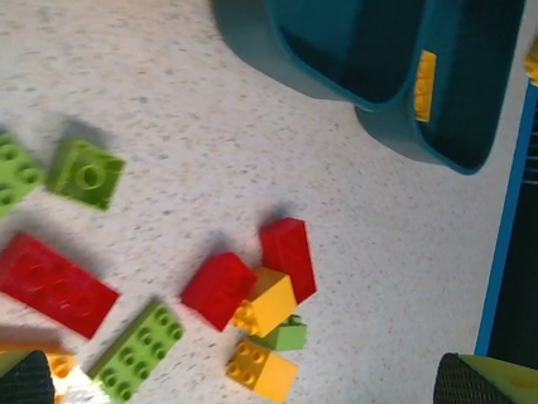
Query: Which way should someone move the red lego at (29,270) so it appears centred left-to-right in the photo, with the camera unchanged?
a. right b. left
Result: a.
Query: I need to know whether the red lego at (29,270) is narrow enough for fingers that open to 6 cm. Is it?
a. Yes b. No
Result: a.
